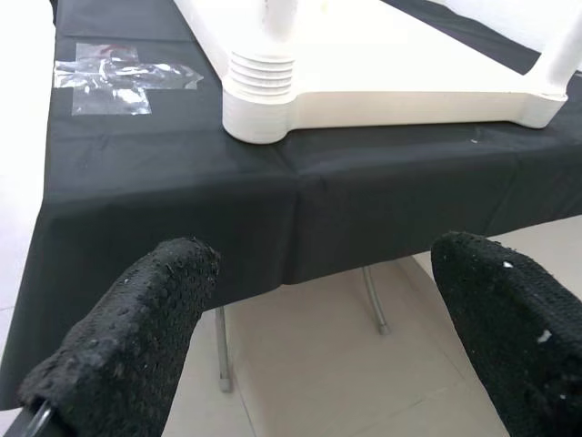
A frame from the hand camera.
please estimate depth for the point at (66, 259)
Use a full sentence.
The camera's distance to the point at (66, 259) comes out to 0.208 m.
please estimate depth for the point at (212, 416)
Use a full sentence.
The camera's distance to the point at (212, 416) comes out to 0.826 m.
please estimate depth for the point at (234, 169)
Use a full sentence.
The camera's distance to the point at (234, 169) comes out to 0.245 m.
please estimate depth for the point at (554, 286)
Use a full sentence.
The camera's distance to the point at (554, 286) comes out to 0.068 m.
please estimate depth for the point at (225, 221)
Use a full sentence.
The camera's distance to the point at (225, 221) comes out to 0.243 m.
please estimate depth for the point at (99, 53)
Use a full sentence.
The camera's distance to the point at (99, 53) comes out to 0.347 m.
